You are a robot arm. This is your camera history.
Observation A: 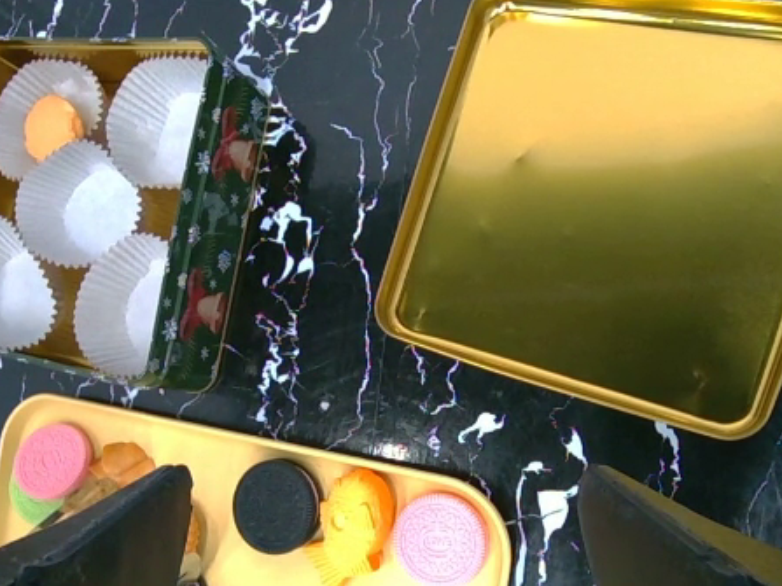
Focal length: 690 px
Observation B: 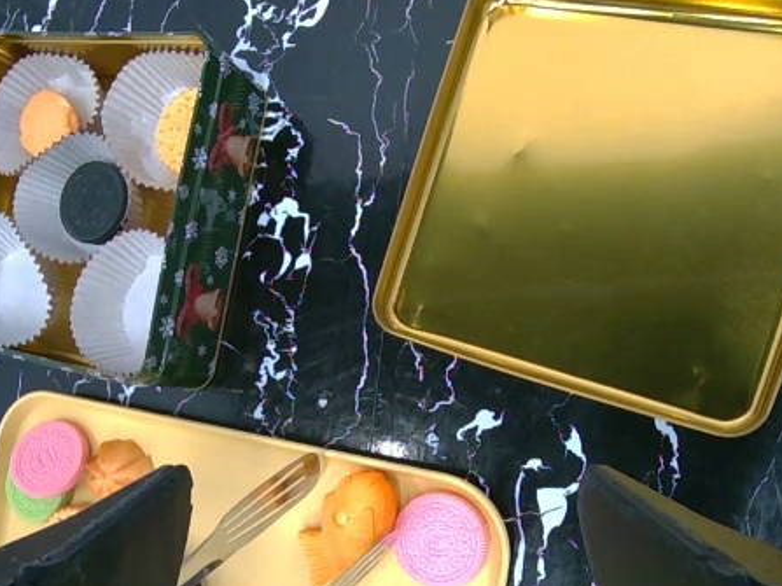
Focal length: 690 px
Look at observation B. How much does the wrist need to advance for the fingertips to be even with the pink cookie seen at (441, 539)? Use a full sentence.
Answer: The remaining forward travel before the fingers are even with the pink cookie seen at (441, 539) is 6.8cm.
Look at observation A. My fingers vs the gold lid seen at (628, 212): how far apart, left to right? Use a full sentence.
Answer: Measured sideways from the fingers, the position of the gold lid seen at (628, 212) is 10.7cm right.
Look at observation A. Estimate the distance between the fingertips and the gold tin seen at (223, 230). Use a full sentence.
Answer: The gold tin seen at (223, 230) is located 23.8cm from the end effector's fingertips.
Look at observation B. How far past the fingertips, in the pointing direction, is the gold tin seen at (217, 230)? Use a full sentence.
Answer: The gripper's remaining advance to be level with the gold tin seen at (217, 230) is 20.4cm.
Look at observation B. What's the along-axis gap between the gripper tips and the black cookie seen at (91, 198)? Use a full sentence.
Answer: Along the gripper's pointing direction, the black cookie seen at (91, 198) lies ahead of the fingertips by 24.7cm.
